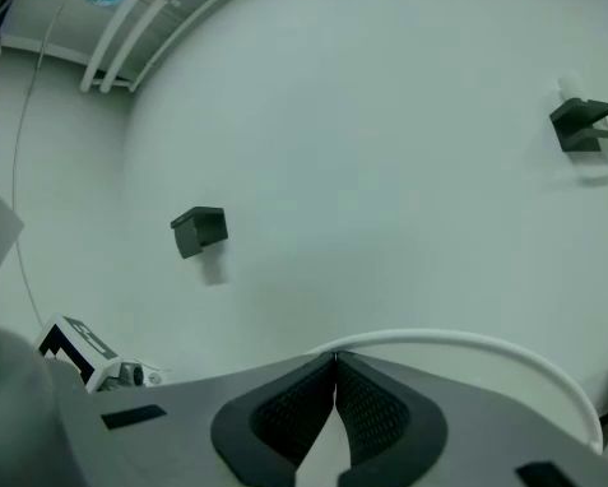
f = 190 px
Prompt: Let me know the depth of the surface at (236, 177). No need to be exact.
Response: 60 centimetres from the camera.

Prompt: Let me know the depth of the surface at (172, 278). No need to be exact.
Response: 84 centimetres from the camera.

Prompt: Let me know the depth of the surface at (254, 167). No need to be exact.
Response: 57 centimetres from the camera.

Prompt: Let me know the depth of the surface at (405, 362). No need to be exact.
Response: 38 centimetres from the camera.

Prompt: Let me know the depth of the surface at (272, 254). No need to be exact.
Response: 55 centimetres from the camera.

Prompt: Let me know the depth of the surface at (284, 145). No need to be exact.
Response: 51 centimetres from the camera.

